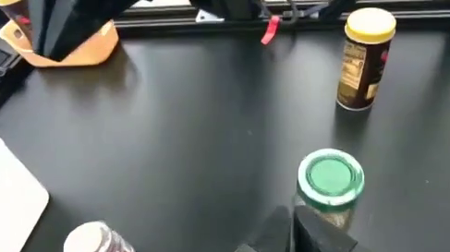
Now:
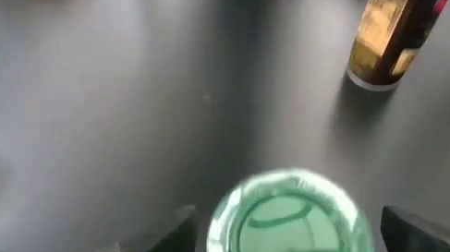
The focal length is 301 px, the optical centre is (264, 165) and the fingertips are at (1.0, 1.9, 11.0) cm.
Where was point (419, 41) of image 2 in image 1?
[378, 77]
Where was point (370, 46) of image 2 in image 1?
[349, 84]
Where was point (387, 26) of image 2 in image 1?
[357, 71]
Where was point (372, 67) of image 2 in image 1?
[353, 97]
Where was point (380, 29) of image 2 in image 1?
[353, 74]
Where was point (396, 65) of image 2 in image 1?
[368, 93]
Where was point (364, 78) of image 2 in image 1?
[349, 105]
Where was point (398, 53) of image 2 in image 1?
[367, 87]
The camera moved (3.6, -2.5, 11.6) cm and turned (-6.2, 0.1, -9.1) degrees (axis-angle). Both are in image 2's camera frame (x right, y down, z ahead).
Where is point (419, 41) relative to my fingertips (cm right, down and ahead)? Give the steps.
In image 1: (378, 77)
Lens distortion: small
With the camera's turn undone = (378, 77) rotated by (6.2, -0.1, 9.1) degrees = (397, 61)
Parallax in x = 397 - 419 = -22 px
Pixels from centre = 397 - 264 = 133 px
Depth = (focal length × move right - pixels from centre × move ahead) / parallax = (301 × 3.6 - 133 × 11.6) / (-22) = (1083.6 - 1542.8) / (-22) = -459.2 / (-22) = 20.9 cm
Right of the camera ≈ 11.0 cm
Down from the camera ≈ -8.8 cm
Offset = (right, down, depth) - fingertips = (11.0, -8.8, 20.9) - (1.0, 1.9, 11.0) = (10.0, -10.7, 9.9) cm
Between the fingers? no
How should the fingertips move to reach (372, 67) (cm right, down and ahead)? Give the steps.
In image 1: (353, 97)
Lens distortion: small
With the camera's turn undone = (353, 97) rotated by (6.2, -0.1, 9.1) degrees = (367, 78)
Parallax in y = 78 - 67 = 11 px
Pixels from centre = 78 - 165 = -87 px
Depth = (focal length × move down - pixels from centre × move ahead) / parallax = (301 × (-2.5) - (-87) × 11.6) / 11 = (-752.5 - (-1009.2)) / 11 = 256.7 / 11 = 23.3 cm
Right of the camera ≈ 8.5 cm
Down from the camera ≈ -7.6 cm
Offset = (right, down, depth) - fingertips = (8.5, -7.6, 23.3) - (1.0, 1.9, 11.0) = (7.5, -9.5, 12.3) cm
Between the fingers? no
